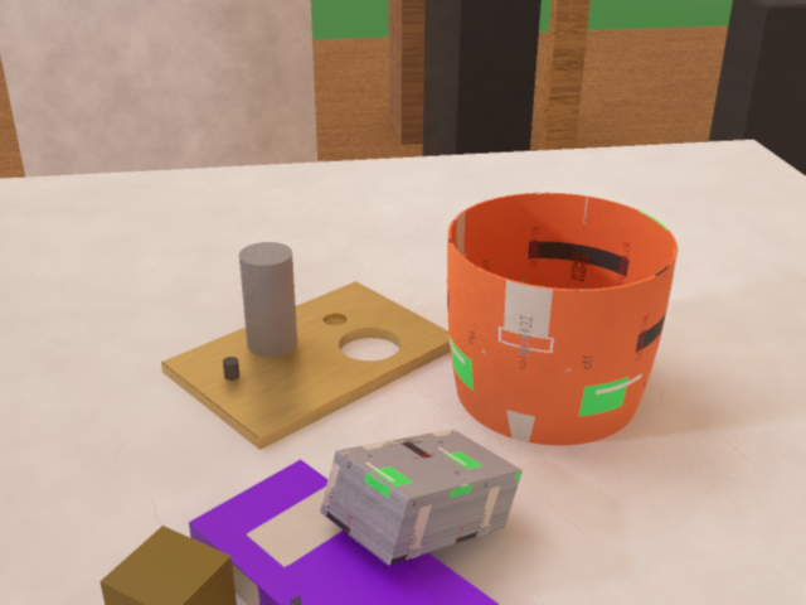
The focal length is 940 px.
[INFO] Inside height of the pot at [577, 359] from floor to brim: 10.0 cm
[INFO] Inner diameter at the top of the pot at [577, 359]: 12.2 cm
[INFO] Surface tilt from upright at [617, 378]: 5°
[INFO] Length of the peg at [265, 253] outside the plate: 6.4 cm
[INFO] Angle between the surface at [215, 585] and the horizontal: 90°
